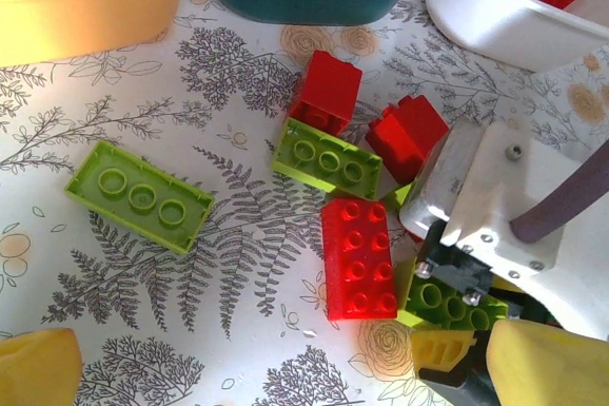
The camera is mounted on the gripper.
### Next: overall length of the green brick located at (130, 191).
6.3 cm

### Tell me if the green brick located at (130, 191) would slide into a 4.6 cm opening without touching the sides. True or false?
true

### Of the green brick located at (130, 191) and the white tub located at (478, 10), which is a longer way from the camera?
the white tub

